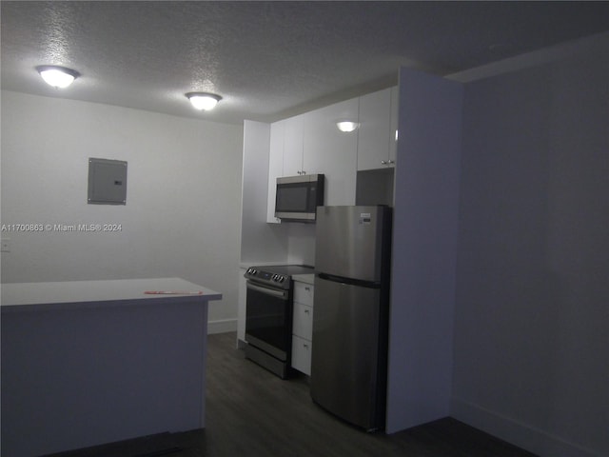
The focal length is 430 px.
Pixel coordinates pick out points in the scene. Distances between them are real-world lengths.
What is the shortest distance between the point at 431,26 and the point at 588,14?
0.78 metres

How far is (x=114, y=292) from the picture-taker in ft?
8.62

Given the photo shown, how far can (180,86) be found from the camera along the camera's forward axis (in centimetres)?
371

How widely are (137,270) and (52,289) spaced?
2.08 meters

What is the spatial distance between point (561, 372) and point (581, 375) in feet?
0.36

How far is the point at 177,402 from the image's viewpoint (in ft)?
9.12

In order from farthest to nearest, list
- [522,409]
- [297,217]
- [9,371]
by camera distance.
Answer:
[297,217], [522,409], [9,371]

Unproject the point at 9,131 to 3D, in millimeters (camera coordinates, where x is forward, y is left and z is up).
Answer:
(4027, 2731, 896)

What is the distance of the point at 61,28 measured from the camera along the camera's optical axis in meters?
2.62

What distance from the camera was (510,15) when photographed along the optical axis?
7.41 feet

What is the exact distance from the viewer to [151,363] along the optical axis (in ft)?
8.84

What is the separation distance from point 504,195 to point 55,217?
13.1ft

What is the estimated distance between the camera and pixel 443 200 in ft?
10.1

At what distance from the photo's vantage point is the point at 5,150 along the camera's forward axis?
4.02 m

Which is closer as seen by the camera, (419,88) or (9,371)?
(9,371)

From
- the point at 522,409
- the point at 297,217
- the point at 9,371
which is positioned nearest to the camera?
the point at 9,371

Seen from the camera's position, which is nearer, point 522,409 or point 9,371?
point 9,371

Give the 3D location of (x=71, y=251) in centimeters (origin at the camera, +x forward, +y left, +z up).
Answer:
(432, 231, -23)

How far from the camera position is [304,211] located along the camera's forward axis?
399 cm

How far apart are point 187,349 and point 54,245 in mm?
2300

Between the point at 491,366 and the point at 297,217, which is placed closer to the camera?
the point at 491,366

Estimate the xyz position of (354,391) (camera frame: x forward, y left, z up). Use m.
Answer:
(2.93, -0.34, -1.10)

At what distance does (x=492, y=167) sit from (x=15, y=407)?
322 cm
